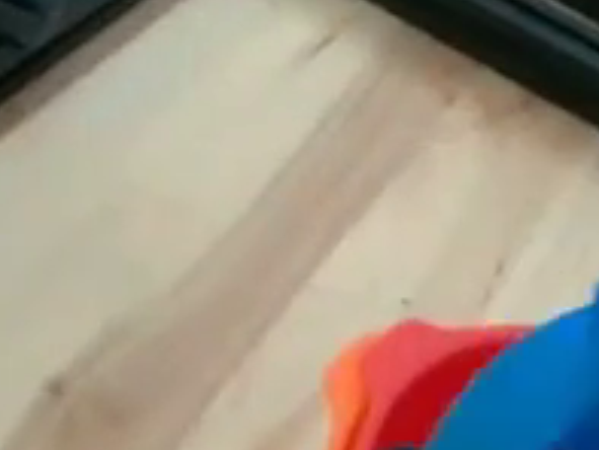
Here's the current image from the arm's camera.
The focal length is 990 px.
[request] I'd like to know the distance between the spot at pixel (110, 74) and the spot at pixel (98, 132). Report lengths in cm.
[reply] approx. 2.4 cm
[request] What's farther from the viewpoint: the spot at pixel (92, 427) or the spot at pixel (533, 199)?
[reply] the spot at pixel (533, 199)
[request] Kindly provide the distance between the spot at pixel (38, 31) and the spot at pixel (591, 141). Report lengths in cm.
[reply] approx. 17.4 cm
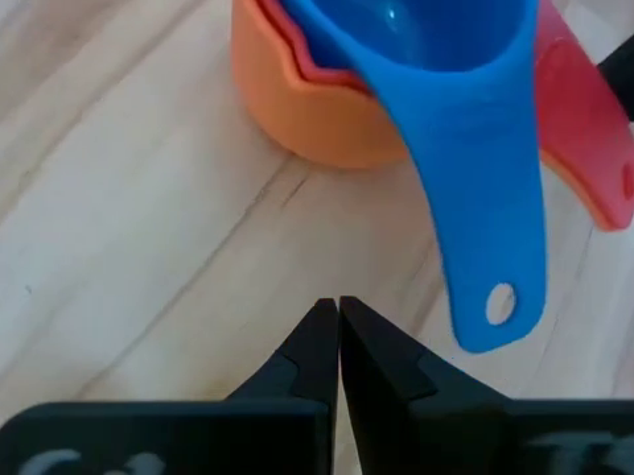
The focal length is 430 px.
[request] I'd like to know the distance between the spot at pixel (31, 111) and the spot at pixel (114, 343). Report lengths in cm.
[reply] approx. 8.0 cm
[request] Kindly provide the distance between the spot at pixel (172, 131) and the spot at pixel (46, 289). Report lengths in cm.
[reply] approx. 6.4 cm
